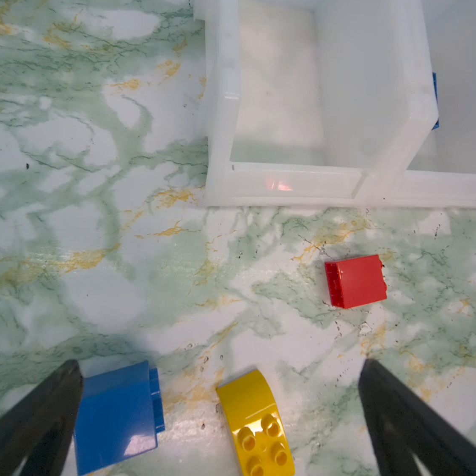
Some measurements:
Prompt: If the yellow lego seen at column 256, row 424 and the blue lego seen at column 118, row 415 were accidentally swapped, on which side of the yellow lego seen at column 256, row 424 would the blue lego seen at column 118, row 415 then be, left or right?
Response: right

Prompt: Which half, top or bottom, does the red lego seen at column 356, row 280 occupy after the frame is given a three-quarter turn anticlockwise?
Response: bottom

Prompt: If the gripper drifted off the yellow lego seen at column 256, row 424 and ended up over the blue lego seen at column 118, row 415, which way did it drift, right or left?
Response: left

Prompt: If pixels are streamed from the bottom row upward, does the blue lego seen at column 118, row 415 arrive before the red lego seen at column 356, row 280?
Response: yes

Prompt: Sweeping your eyes across from the right edge, would the red lego seen at column 356, row 280 be seen after or before the midpoint?
Response: before

